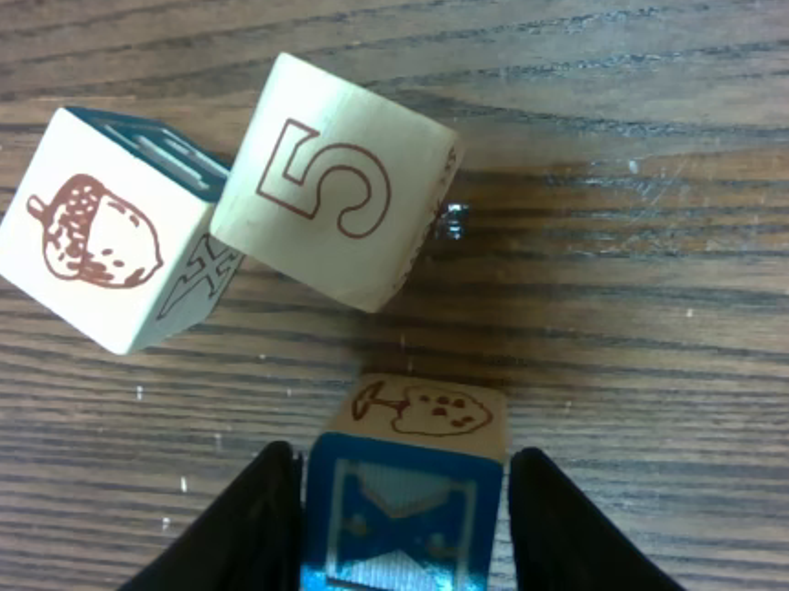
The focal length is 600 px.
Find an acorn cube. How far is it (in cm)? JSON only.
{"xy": [96, 244], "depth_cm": 9.5}
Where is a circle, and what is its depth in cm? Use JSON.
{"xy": [421, 412], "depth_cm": 10.1}
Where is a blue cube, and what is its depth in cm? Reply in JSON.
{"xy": [399, 482], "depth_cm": 8.5}
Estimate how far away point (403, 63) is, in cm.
11.5
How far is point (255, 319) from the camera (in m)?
0.125
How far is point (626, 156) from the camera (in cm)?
11.1
